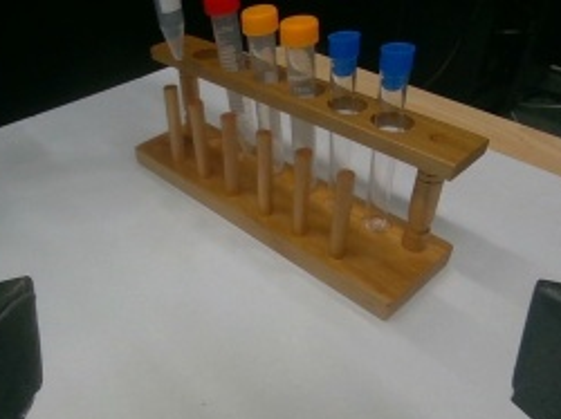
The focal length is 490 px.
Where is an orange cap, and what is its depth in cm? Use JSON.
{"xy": [263, 28], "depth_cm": 28.1}
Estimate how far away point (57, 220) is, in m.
0.353
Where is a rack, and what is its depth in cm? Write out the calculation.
Pixel: (375, 265)
Endpoints: (267, 245), (324, 85)
Span in pixels = √((324 - 267)² + (245 - 85)²) = 170 px
True span ≈ 10.3 cm
Depth = focal length × true span / span in pixels = 490 × 10.3 / 170 = 29.7 cm
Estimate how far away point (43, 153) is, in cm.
42.5
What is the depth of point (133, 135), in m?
0.439
